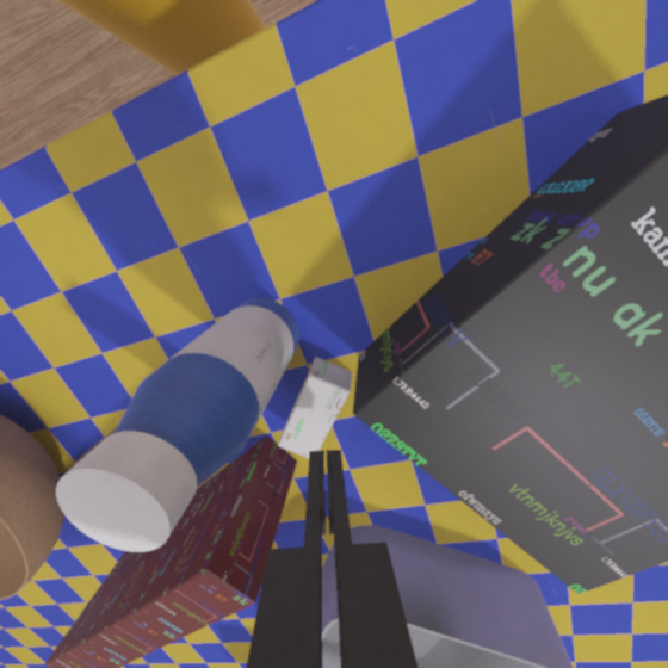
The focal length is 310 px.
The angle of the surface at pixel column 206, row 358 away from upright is 1°.
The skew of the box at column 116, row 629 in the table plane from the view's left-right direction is 44°.
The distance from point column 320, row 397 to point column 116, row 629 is 7 inches.
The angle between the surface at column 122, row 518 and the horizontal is 0°.
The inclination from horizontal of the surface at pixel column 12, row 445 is 60°.
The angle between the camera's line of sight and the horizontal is 66°.
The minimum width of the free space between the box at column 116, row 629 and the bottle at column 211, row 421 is 2 inches.
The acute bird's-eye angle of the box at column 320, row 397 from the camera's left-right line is 68°.
